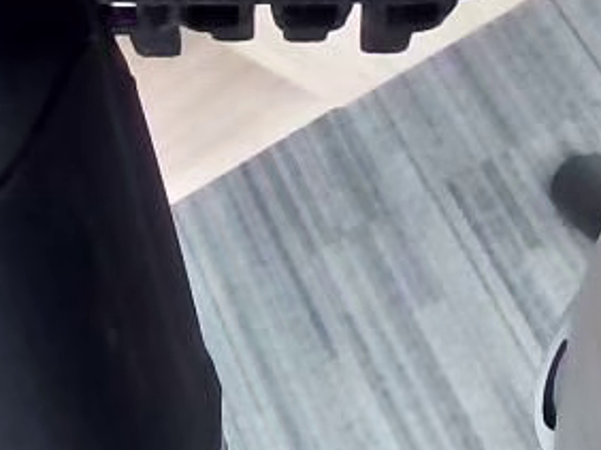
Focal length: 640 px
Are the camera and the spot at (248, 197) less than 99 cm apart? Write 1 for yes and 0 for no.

1

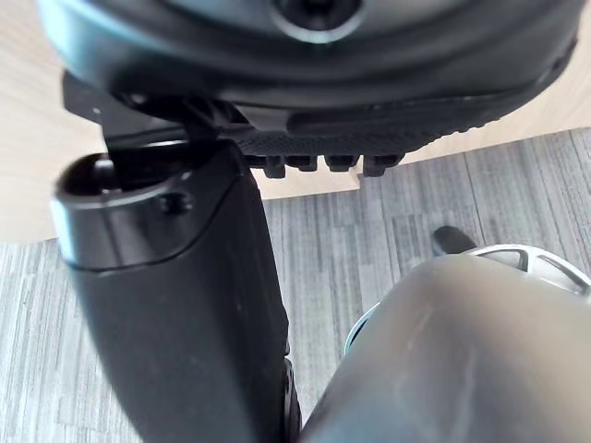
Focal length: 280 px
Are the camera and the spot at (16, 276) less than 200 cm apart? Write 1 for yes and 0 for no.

1

